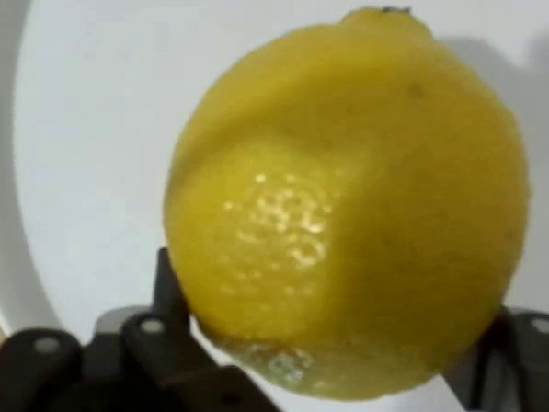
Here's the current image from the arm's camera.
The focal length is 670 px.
Prompt: The spot at pixel (498,14) or the lemon located at (348,207), which one's closer?
Response: lemon located at (348,207)

Prompt: What's the range from the camera to the spot at pixel (387,405), in inches? Just the number.
Response: 9.4

Prompt: Can you tell how far the spot at pixel (208,225) is from the camera, in inches? Just the number.
Response: 4.8

Prompt: Is the spot at pixel (11,218) farther from the camera than the spot at pixel (228,108), or is it the other way around?
Response: spot at pixel (11,218)

